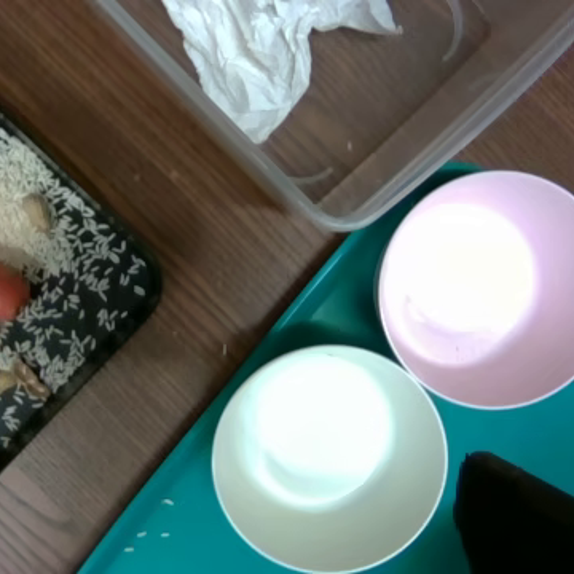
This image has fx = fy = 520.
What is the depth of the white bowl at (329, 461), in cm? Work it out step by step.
Actual size ~ 12.4 cm
Edge pixels: (212, 459), (447, 459)
Size in pixels = 447 - 212 = 235 px
Distance = focal length * actual size / size in pixels = 520 * 12.4 / 235 = 27.4 cm
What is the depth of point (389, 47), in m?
0.294
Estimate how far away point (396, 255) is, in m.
0.280
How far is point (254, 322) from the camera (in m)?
0.306
